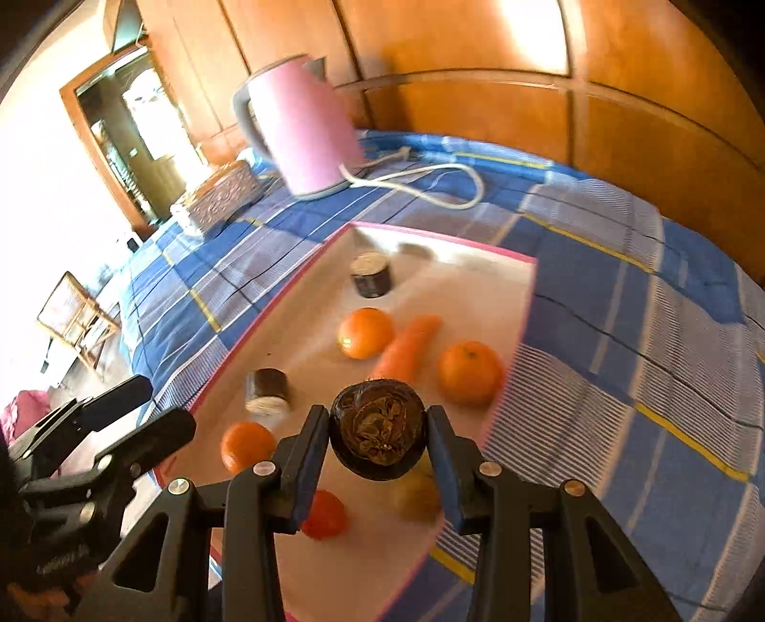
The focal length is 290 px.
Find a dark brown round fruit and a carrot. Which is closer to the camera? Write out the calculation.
Dark brown round fruit: at (378, 431), depth ≈ 11.2 cm
Carrot: at (407, 349), depth ≈ 19.4 cm
Depths: 11.2 < 19.4
Closer to the camera: dark brown round fruit
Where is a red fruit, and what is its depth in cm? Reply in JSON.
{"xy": [324, 515], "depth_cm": 13.7}
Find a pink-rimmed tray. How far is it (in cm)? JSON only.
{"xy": [268, 330], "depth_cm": 24.1}
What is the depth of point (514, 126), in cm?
32.1
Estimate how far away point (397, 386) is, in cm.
12.4
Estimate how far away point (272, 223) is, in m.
0.423
